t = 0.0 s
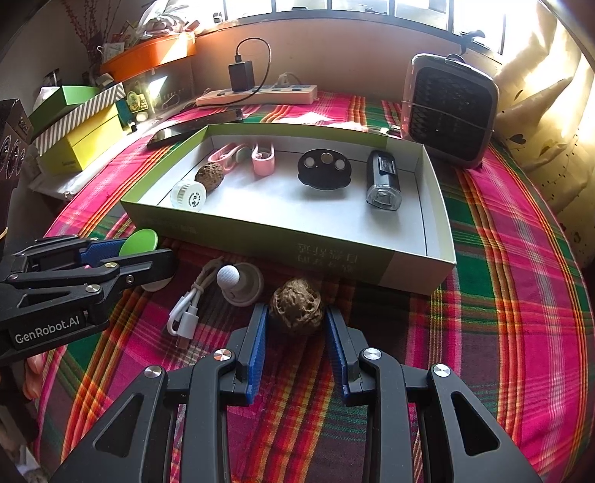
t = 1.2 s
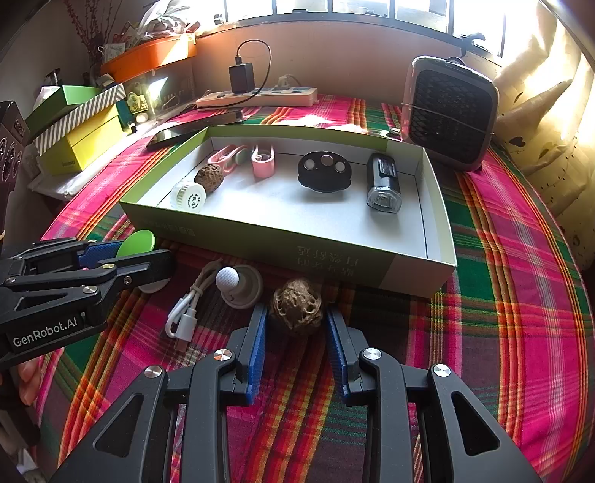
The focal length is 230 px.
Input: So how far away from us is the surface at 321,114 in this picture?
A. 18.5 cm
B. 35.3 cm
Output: B. 35.3 cm
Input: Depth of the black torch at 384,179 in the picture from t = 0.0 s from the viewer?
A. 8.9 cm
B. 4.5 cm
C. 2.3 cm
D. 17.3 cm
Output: D. 17.3 cm
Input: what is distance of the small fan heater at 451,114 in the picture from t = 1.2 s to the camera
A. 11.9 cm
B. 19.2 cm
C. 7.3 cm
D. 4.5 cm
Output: B. 19.2 cm
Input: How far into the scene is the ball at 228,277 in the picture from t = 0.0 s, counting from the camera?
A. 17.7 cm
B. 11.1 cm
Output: B. 11.1 cm
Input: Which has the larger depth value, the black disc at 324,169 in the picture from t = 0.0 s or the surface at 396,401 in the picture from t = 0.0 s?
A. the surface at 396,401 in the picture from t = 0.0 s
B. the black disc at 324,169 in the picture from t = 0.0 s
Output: B. the black disc at 324,169 in the picture from t = 0.0 s
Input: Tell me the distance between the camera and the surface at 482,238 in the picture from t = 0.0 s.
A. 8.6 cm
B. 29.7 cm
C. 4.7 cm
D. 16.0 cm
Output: D. 16.0 cm
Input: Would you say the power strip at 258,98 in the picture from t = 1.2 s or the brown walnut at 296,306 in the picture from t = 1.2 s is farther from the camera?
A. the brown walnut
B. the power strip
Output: B. the power strip
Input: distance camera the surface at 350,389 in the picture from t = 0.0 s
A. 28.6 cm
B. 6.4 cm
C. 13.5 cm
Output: B. 6.4 cm
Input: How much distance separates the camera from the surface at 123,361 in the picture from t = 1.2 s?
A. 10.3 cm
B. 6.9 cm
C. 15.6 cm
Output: A. 10.3 cm
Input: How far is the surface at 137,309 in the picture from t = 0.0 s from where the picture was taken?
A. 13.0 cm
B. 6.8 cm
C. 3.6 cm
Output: A. 13.0 cm
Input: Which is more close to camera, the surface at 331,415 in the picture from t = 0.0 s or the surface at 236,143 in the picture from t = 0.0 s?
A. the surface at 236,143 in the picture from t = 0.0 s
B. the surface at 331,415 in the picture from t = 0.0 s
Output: B. the surface at 331,415 in the picture from t = 0.0 s
